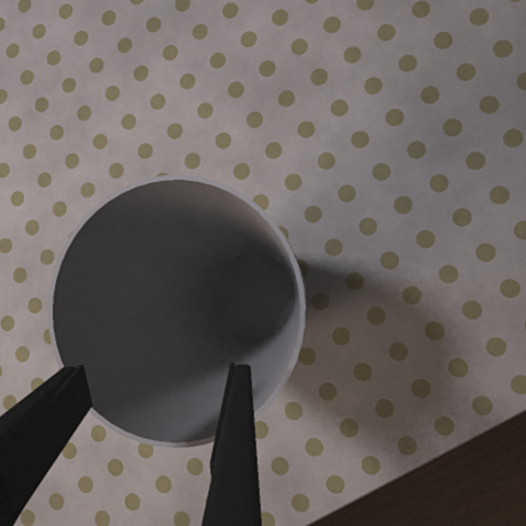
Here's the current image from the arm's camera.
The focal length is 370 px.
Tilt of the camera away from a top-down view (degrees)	12
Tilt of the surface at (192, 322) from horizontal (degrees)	81
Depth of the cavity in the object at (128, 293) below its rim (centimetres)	12.9
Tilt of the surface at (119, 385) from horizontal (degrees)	86
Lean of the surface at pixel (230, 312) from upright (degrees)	90
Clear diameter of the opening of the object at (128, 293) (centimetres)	9.1
